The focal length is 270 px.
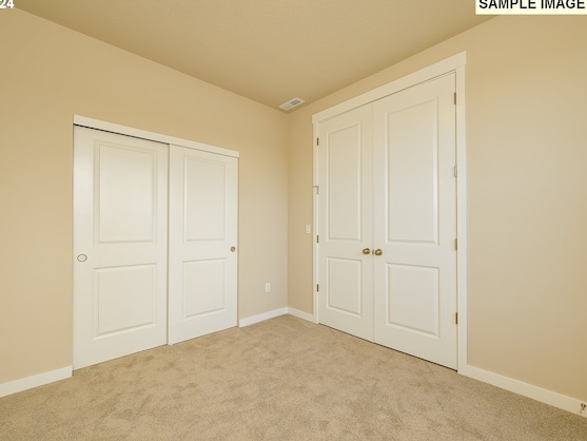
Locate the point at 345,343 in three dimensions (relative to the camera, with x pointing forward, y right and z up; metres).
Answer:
(2.85, 0.55, -1.30)

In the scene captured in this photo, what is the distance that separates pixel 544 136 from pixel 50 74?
3.82 meters

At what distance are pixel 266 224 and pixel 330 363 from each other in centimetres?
192

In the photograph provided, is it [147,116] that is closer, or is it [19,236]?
[19,236]

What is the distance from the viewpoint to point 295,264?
382 centimetres

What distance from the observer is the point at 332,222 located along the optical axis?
3327mm

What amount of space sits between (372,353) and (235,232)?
206cm

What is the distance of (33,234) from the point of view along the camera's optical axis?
218 centimetres

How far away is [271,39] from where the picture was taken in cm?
241

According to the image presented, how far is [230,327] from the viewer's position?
334cm

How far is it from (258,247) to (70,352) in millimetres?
2056

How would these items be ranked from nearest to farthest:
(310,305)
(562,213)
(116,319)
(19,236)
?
(562,213) < (19,236) < (116,319) < (310,305)

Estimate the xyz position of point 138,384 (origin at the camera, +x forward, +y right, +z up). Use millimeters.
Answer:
(2138, -1190, -1265)

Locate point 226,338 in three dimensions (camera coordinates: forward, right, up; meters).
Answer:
(3.04, -0.74, -1.31)

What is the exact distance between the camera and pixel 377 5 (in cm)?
203

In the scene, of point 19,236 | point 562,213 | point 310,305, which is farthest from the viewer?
point 310,305

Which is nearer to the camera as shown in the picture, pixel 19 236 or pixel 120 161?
pixel 19 236

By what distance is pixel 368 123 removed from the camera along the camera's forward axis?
2.94 m

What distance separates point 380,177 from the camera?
2.80m

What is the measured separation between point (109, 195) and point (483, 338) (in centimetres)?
346

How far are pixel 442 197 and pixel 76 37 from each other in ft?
11.4

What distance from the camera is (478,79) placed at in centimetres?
216

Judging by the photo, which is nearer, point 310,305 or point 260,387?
point 260,387
